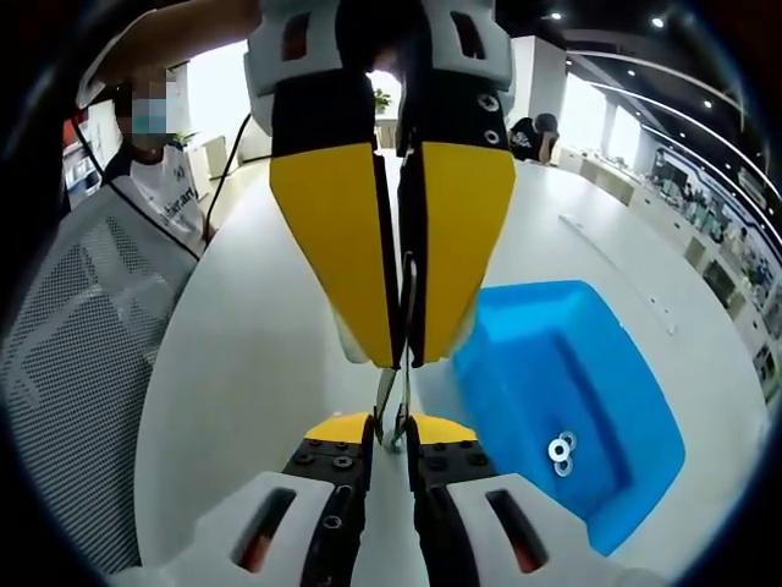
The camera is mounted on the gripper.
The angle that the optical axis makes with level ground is 42 degrees.
